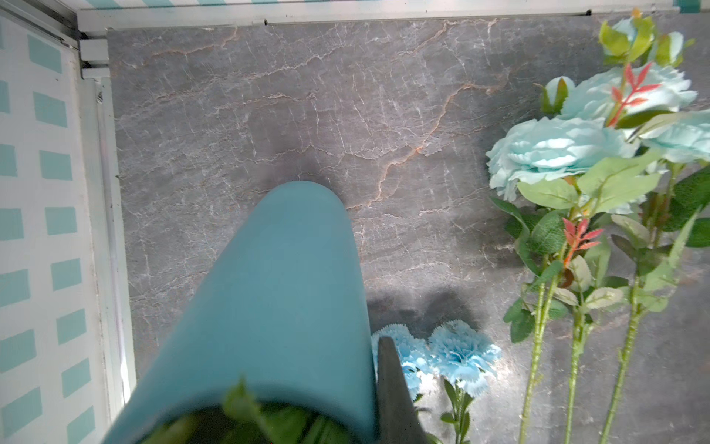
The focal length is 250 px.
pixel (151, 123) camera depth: 27 centimeters
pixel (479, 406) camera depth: 29 centimeters
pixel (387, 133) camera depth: 27 centimeters
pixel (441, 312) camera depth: 29 centimeters
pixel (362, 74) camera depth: 27 centimeters
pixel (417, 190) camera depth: 28 centimeters
